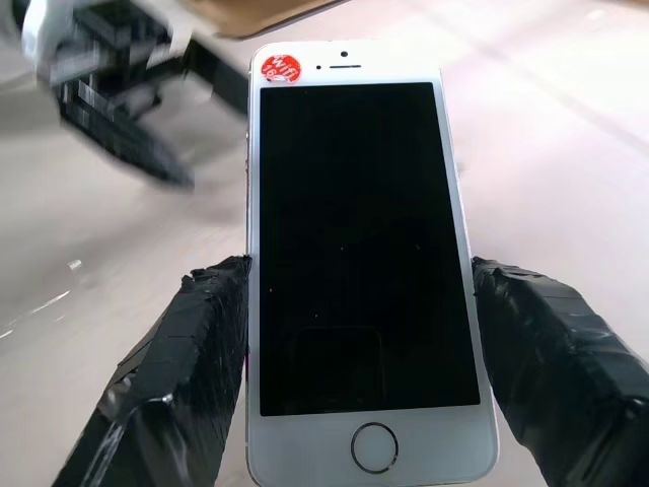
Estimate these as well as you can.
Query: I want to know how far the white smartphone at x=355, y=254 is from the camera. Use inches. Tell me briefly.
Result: Maybe 4.0 inches.
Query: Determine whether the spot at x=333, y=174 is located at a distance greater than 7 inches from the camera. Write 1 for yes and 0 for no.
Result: 0
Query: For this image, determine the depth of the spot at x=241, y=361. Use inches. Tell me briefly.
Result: Somewhere near 3.4 inches.
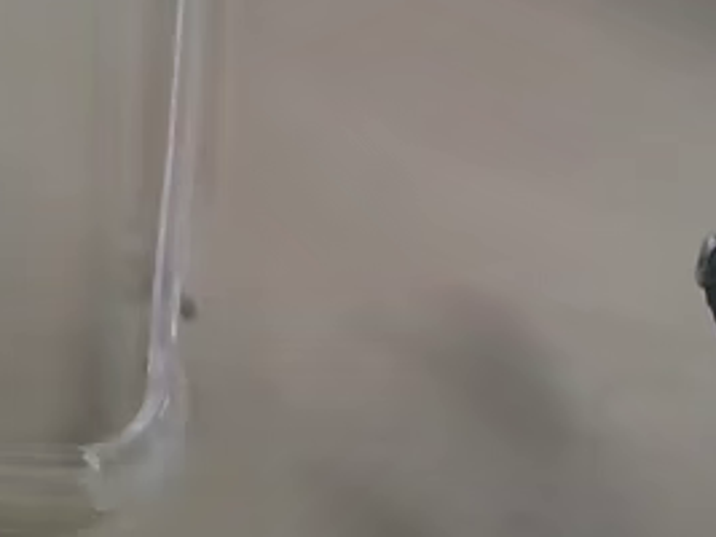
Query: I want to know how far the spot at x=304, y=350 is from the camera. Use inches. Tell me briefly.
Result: Maybe 4.9 inches.
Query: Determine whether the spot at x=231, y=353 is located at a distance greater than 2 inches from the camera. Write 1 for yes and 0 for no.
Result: 1
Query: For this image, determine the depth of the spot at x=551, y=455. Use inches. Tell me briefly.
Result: Somewhere near 4.9 inches.
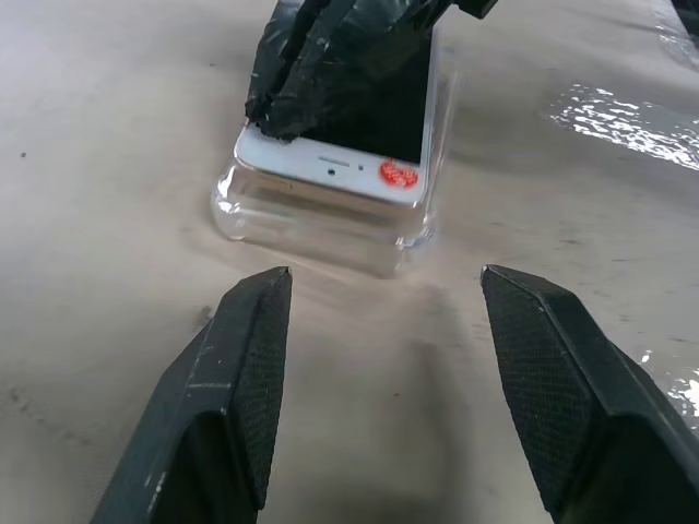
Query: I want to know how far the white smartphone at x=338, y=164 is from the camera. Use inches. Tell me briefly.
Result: Maybe 4.7 inches.
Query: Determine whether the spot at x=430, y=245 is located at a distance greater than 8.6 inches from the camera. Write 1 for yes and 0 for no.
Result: 0
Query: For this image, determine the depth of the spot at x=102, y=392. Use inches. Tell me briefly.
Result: Somewhere near 3.3 inches.
